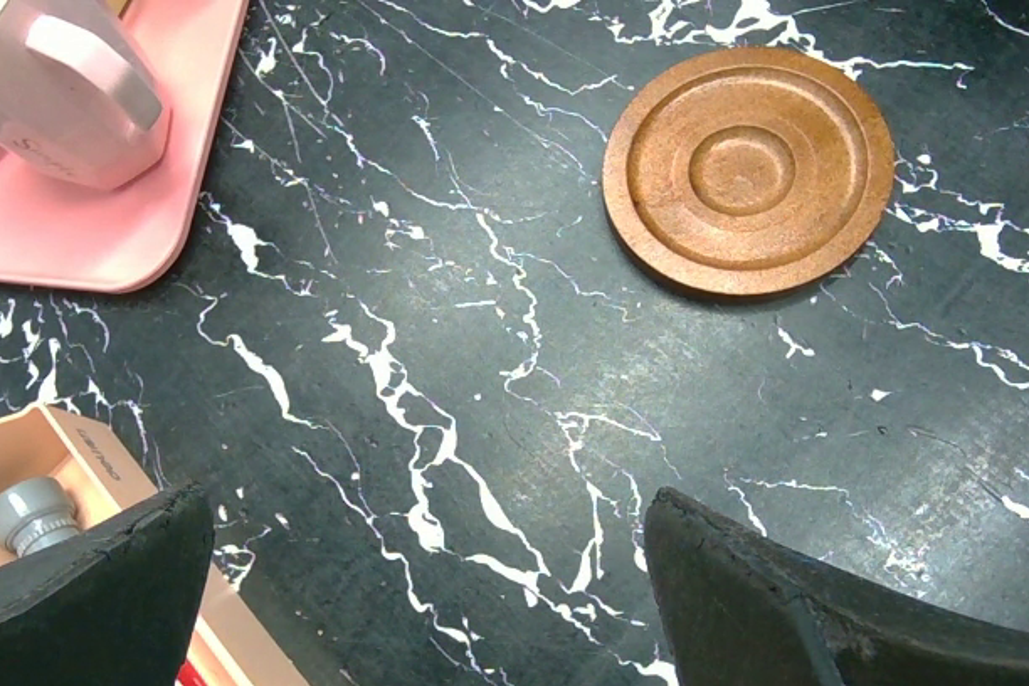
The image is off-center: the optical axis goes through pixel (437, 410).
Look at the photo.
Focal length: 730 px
Input: With the camera at the origin and axes x forward, y left, z up, what are the coordinates of the grey cylinder in centimeters?
Output: (30.7, 17.2, -4.2)
